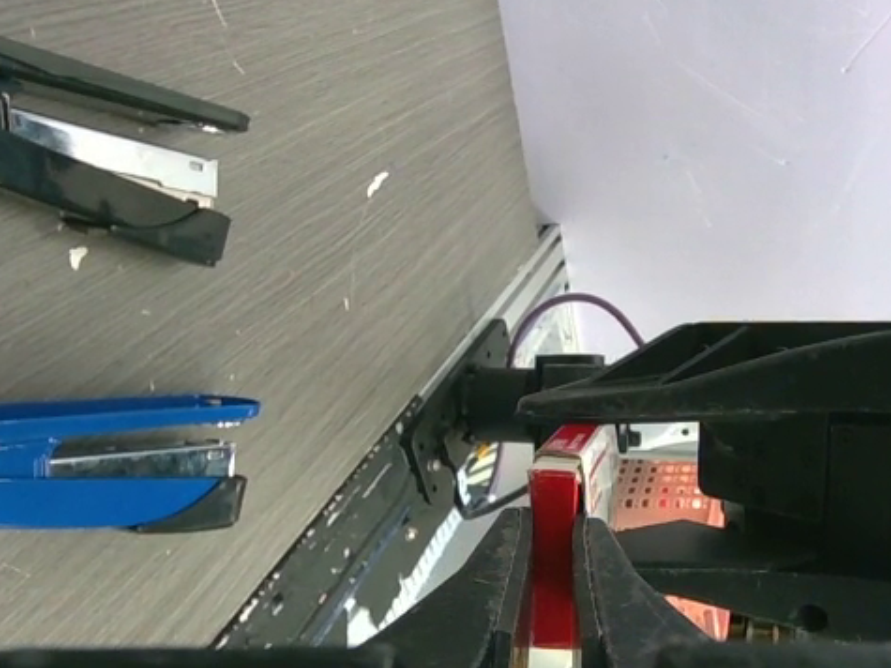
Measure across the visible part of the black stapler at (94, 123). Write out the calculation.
Physical span ≈ 5.6 cm
Edge pixels: (64, 218), (111, 72)
Span in the image = √((111 - 64)² + (218 - 72)²) = 153 px
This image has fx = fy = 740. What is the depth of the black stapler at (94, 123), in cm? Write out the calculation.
Depth = focal length × physical span / span in the image = 740 × 5.6 / 153 = 27.1 cm
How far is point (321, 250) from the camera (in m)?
0.45
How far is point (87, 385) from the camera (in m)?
0.30
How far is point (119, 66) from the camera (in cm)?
30.9
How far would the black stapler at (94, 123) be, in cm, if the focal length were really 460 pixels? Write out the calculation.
Depth = focal length × physical span / span in the image = 460 × 5.6 / 153 = 16.8 cm
